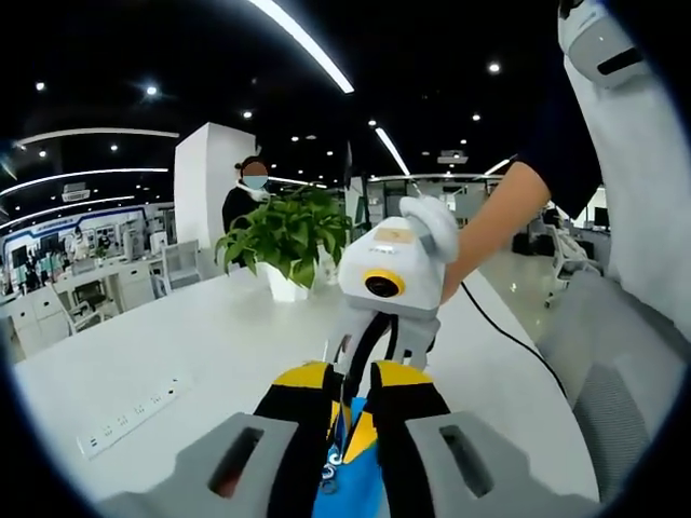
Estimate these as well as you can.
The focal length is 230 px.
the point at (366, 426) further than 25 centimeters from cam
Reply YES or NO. NO
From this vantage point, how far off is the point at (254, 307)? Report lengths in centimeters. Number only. 62.4
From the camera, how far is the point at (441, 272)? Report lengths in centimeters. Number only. 15.4
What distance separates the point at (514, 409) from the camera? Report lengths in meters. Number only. 0.187
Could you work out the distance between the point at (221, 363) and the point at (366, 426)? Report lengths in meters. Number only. 0.340
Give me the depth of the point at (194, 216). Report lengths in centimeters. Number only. 263.5
